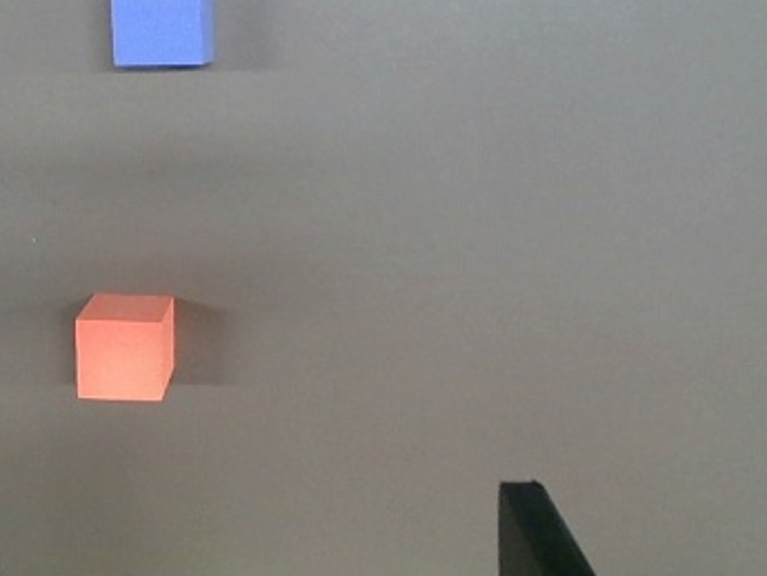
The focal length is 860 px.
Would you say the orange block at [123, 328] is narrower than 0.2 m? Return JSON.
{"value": true}
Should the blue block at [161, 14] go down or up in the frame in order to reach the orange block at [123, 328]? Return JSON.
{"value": "down"}
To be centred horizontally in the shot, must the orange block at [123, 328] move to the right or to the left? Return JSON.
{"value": "right"}
